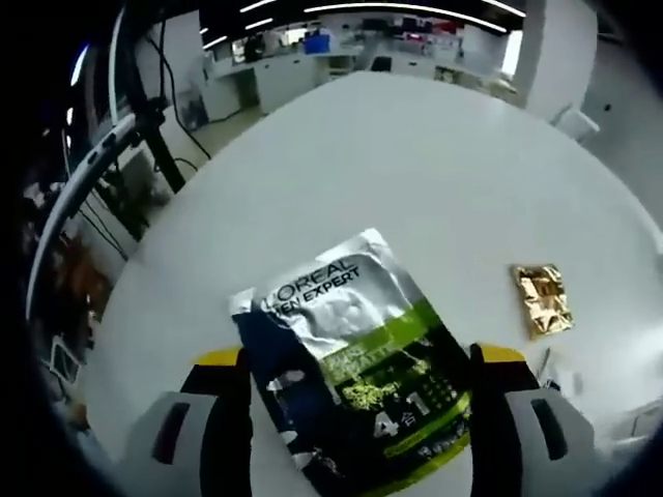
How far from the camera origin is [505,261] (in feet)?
0.493

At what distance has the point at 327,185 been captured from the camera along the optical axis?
0.202 meters

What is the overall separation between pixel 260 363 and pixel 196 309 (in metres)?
0.072

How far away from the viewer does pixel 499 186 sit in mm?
205

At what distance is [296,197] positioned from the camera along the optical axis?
19.4 cm

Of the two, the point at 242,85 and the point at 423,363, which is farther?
the point at 242,85

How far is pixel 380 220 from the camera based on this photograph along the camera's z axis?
0.575 feet

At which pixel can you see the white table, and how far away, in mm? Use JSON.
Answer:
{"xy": [414, 166], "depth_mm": 220}

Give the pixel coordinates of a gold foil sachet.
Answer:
[541,298]

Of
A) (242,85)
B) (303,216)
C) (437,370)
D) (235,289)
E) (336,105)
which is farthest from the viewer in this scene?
(242,85)

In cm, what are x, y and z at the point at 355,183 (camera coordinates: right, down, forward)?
(0.3, -6.8, 20.2)

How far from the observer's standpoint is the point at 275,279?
14.7 centimetres

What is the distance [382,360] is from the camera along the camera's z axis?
0.113 m

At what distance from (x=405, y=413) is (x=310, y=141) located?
29.9 cm

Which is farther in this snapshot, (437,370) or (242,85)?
(242,85)

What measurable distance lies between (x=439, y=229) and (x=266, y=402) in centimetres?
17.6

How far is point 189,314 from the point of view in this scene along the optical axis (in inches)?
5.11

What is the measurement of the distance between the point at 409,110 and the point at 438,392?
420 mm

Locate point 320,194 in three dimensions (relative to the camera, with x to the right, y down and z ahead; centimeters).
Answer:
(-2.9, -5.5, 19.5)
